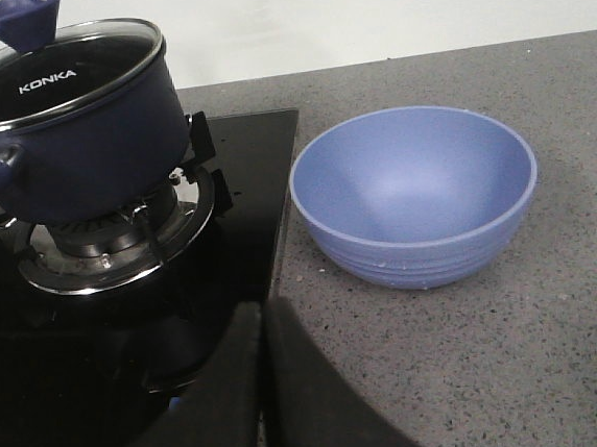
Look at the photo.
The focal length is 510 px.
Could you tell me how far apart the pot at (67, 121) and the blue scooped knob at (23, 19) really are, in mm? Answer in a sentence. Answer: The actual distance between the pot at (67, 121) and the blue scooped knob at (23, 19) is close to 82 mm.
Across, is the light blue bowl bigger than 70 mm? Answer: Yes.
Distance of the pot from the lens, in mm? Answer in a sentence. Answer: Measured from the camera, the pot is 318 mm away.
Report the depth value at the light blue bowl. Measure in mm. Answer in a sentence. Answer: Along the camera's viewing axis, the light blue bowl is 395 mm out.
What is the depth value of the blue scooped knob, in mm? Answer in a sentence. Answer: The depth of the blue scooped knob is 339 mm.
